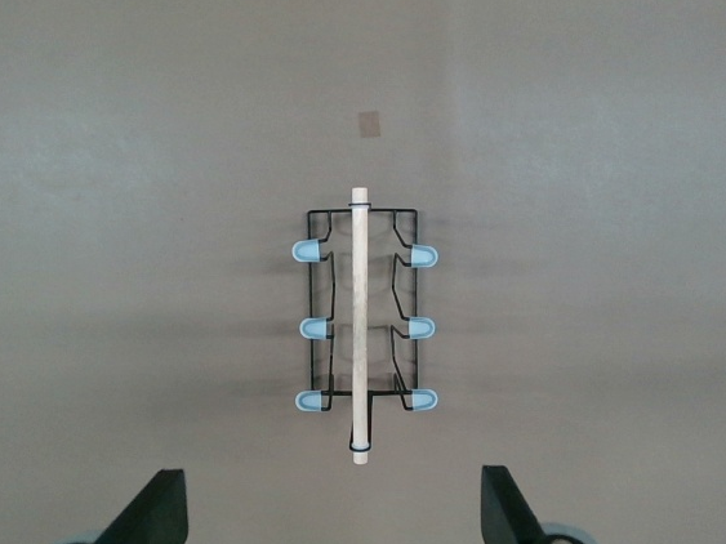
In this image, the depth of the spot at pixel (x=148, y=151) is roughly 61 centimeters.
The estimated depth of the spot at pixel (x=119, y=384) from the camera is 63 centimeters.
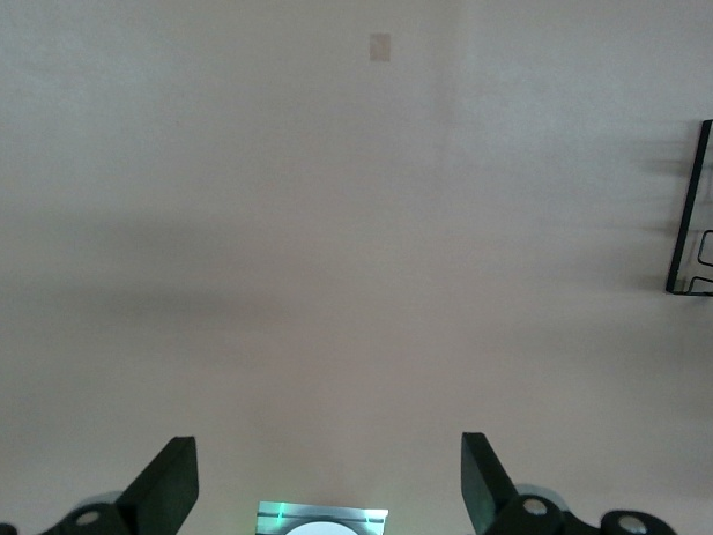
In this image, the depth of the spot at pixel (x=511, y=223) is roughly 58 centimeters.
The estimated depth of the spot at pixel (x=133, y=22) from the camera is 51 centimeters.
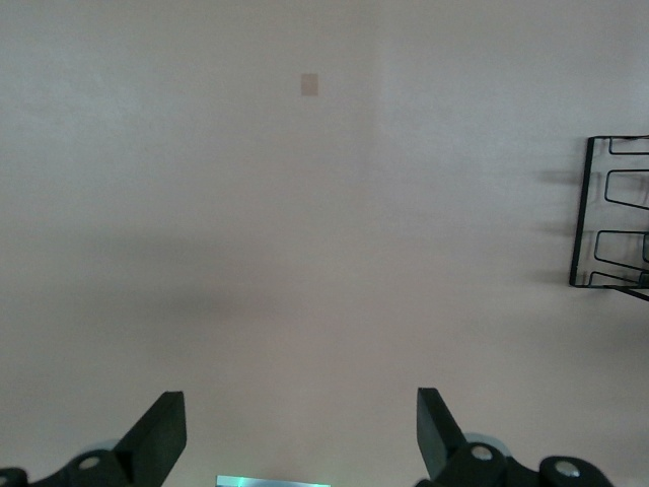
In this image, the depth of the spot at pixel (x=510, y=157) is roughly 57 centimeters.
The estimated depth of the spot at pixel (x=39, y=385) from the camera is 63 centimeters.
